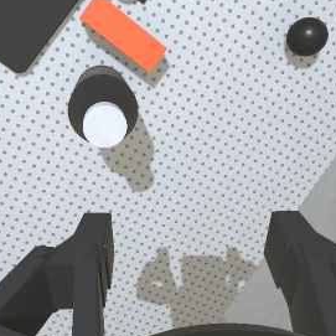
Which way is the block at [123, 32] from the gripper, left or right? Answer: I'm going with left.
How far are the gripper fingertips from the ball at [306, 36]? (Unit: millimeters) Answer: Around 307 mm to the ball at [306, 36].
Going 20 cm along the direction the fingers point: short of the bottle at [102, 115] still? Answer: No.
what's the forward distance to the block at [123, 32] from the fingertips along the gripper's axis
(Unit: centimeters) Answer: About 24 cm.
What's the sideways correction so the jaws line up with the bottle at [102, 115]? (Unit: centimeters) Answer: From here, 5 cm left.
